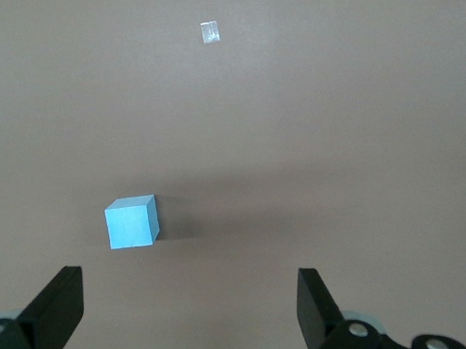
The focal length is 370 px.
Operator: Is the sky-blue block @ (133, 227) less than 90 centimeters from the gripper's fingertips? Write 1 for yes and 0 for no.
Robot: 1
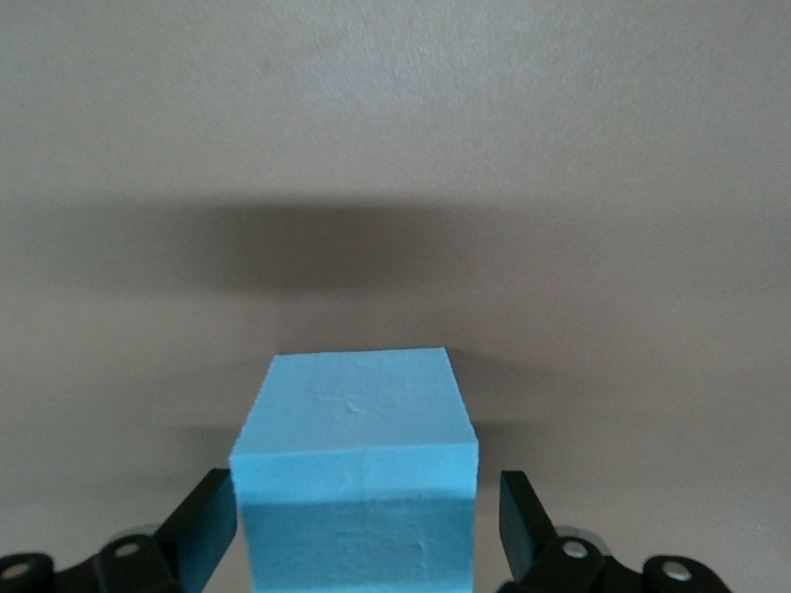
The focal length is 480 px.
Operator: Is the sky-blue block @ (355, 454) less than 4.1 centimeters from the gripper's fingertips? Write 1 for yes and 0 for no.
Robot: 0
